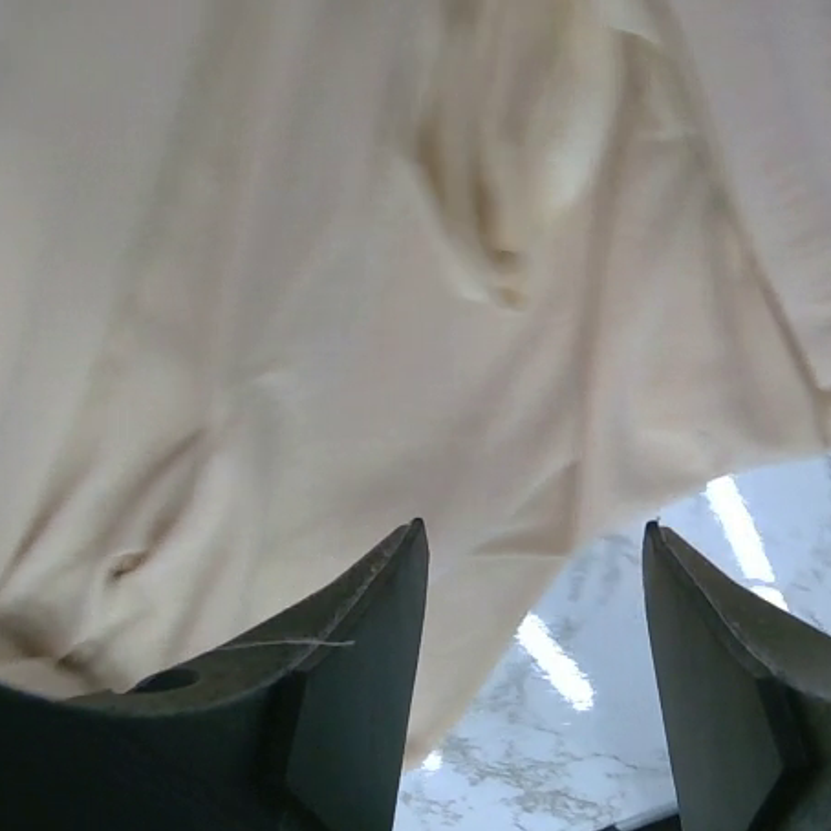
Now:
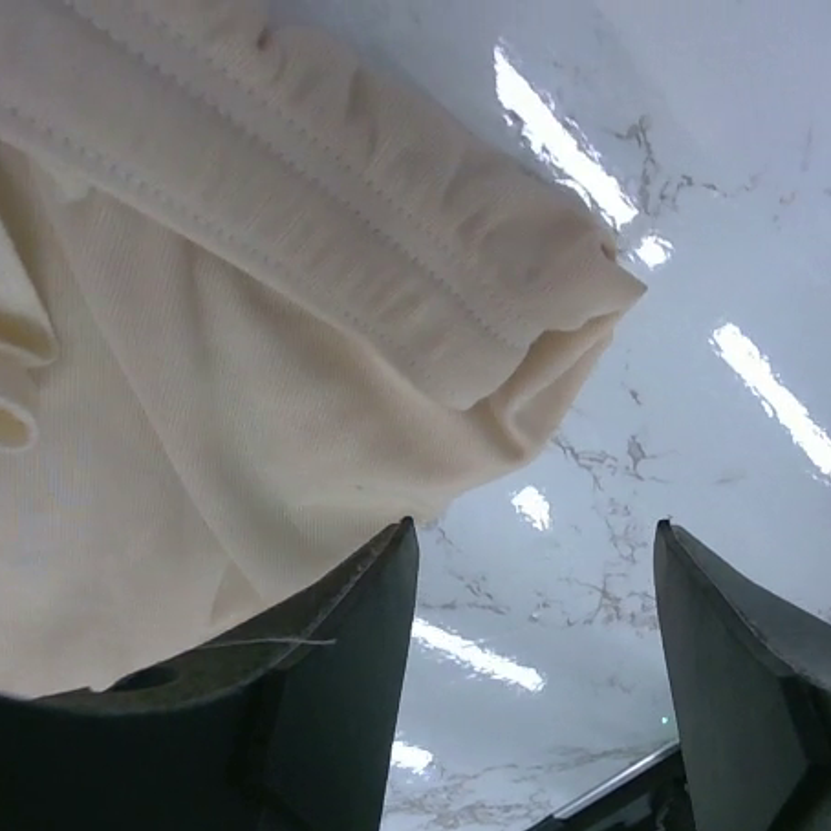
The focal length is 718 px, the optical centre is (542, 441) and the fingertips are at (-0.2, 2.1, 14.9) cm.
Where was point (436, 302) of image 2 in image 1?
out of view
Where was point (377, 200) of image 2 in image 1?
out of view
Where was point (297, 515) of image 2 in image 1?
[639, 441]
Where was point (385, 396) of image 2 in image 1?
[755, 364]
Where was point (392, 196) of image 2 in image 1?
out of view
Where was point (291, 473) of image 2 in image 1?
[659, 404]
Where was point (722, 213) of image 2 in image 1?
out of view
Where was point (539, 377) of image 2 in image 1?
out of view
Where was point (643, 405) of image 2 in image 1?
out of view
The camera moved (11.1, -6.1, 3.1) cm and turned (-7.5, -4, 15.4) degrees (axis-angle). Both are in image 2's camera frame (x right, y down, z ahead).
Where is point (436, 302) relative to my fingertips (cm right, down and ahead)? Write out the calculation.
Same point in image 1: out of view, so can't triangulate
Depth by eye ≈ 16.6 cm
Right of the camera = (x - centre x) × depth / focal length = (436 - 542) × 16.6 / 718 = -2.5 cm
Down from the camera = (y - centre y) × depth / focal length = (302 - 441) × 16.6 / 718 = -3.2 cm
From the fingertips = (right, down, depth) - fingertips = (-2.5, -3.2, 16.6) - (-0.2, 2.1, 14.9) = (-2.3, -5.3, 1.7) cm
Is that point where the fingertips would close? no
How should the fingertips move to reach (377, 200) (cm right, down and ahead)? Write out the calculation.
Same point in image 1: out of view, so can't triangulate
Depth by eye ≈ 15.2 cm
Right of the camera = (x - centre x) × depth / focal length = (377 - 542) × 15.2 / 718 = -3.5 cm
Down from the camera = (y - centre y) × depth / focal length = (200 - 441) × 15.2 / 718 = -5.1 cm
From the fingertips = (right, down, depth) - fingertips = (-3.5, -5.1, 15.2) - (-0.2, 2.1, 14.9) = (-3.3, -7.2, 0.3) cm
Is that point where the fingertips would close? no
